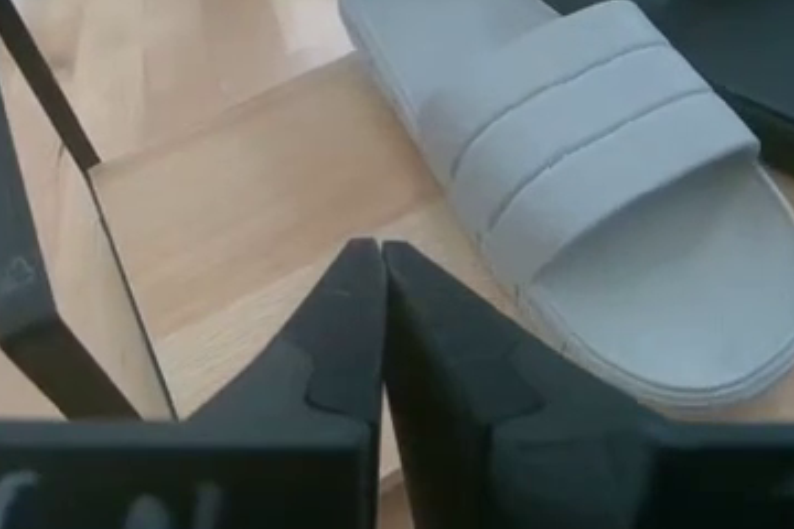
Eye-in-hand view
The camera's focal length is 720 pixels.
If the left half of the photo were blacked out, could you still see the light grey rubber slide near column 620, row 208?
yes
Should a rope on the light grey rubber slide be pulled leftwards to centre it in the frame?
yes
